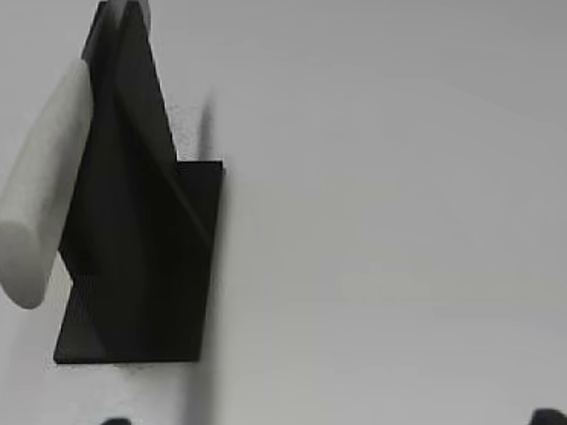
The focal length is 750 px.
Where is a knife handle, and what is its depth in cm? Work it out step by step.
Location: (35, 201)
Edge pixels: (11, 172), (73, 189)
Apparent span = sqrt((73 - 11)^2 + (189 - 172)^2) = 64 px
Actual span: about 2.5 cm
Distance = focal length * actual span / apparent span = 750 * 2.5 / 64 = 29.3 cm
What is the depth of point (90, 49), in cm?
35.7
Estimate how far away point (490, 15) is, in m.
0.609
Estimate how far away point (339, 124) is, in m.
0.534
